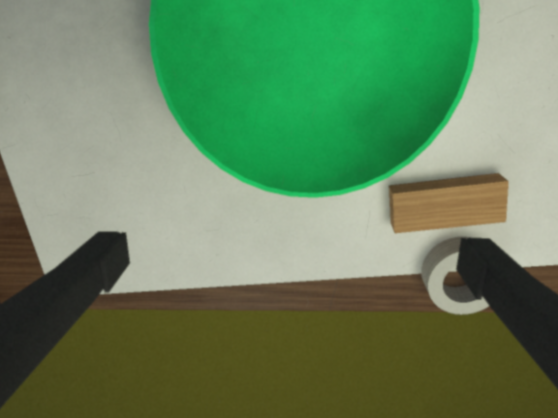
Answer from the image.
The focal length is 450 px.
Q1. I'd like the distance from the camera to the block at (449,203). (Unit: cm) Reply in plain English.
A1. The picture puts the block at (449,203) at a depth of 28.1 centimeters.

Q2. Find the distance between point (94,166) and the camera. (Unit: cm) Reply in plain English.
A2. Along the camera's viewing axis, point (94,166) is 30.0 centimeters out.

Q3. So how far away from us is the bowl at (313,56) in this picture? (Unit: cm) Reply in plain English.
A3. The camera is separated from the bowl at (313,56) by 26.0 centimeters.

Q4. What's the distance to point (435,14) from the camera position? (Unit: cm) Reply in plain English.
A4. The depth of point (435,14) is 23.3 centimeters.

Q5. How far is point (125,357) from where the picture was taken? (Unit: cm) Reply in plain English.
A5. The range from the camera to point (125,357) is 123.5 centimeters.

